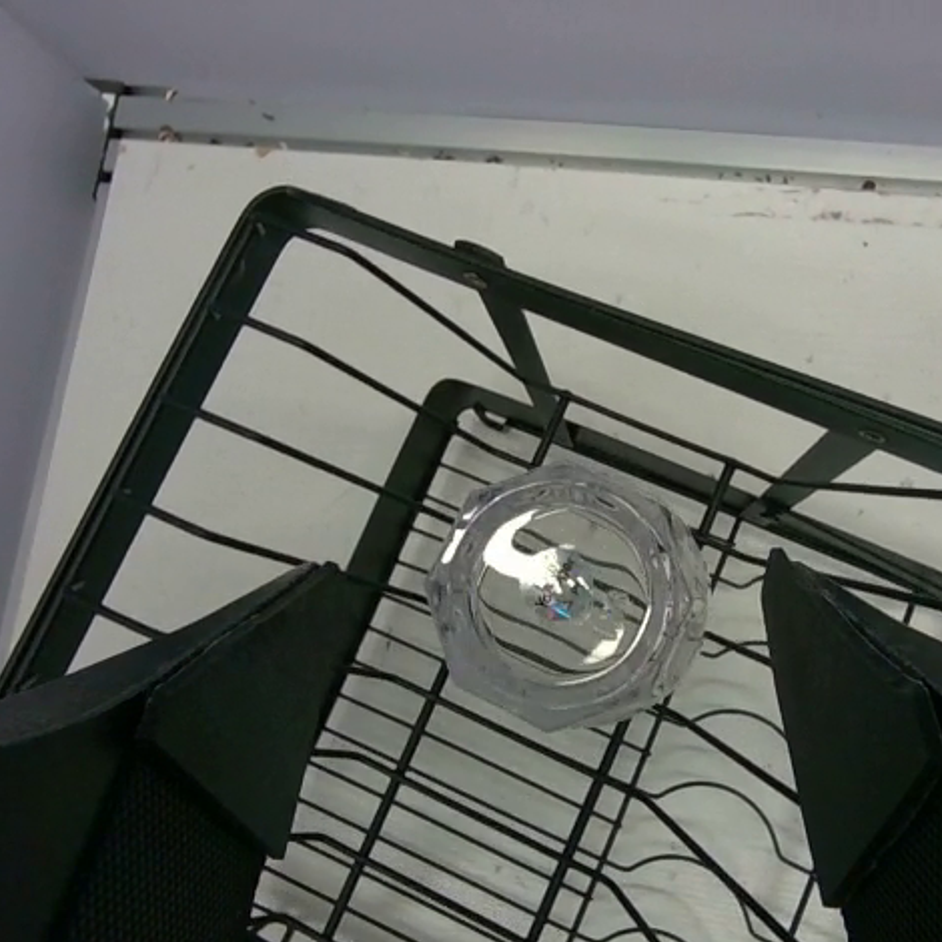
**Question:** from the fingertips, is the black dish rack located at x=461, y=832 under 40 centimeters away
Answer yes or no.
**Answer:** yes

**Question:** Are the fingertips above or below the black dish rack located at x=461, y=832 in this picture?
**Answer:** above

